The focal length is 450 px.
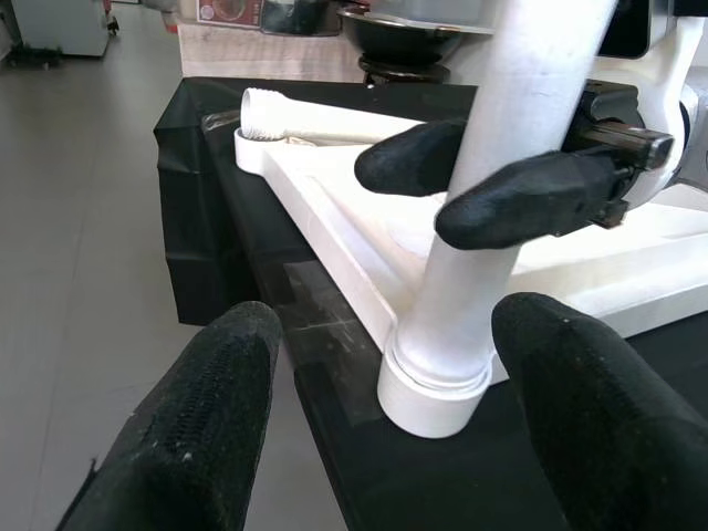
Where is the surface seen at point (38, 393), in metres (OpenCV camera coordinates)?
(-0.673, 0.266, 0.930)

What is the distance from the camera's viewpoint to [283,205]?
415 millimetres

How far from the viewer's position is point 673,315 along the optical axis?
0.335 meters

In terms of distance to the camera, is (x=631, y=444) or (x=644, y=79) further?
(x=644, y=79)

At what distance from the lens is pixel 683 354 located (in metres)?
0.308

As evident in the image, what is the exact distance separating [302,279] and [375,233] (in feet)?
0.221

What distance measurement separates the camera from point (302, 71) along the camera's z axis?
133.4 cm

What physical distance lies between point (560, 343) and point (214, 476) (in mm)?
60

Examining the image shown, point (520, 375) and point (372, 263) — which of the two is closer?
point (520, 375)

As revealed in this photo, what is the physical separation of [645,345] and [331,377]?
0.727ft

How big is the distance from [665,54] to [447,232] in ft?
0.383

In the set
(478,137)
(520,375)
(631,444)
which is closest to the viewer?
(631,444)

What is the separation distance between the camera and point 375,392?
9.95 inches

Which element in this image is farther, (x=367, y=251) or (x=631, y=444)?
(x=367, y=251)

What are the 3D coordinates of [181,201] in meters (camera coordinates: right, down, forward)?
(-0.340, -0.123, 0.856)

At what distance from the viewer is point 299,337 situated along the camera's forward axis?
28.2 centimetres

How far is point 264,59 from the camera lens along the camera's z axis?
127.6cm

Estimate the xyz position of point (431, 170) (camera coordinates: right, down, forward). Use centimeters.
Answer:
(2.9, -3.8, 17.9)

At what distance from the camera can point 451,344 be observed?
0.687 feet

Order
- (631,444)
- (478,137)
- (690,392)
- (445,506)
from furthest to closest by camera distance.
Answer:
1. (690,392)
2. (445,506)
3. (478,137)
4. (631,444)

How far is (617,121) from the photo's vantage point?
17.6cm

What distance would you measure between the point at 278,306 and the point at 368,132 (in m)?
0.283

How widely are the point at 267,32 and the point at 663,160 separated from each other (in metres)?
1.300
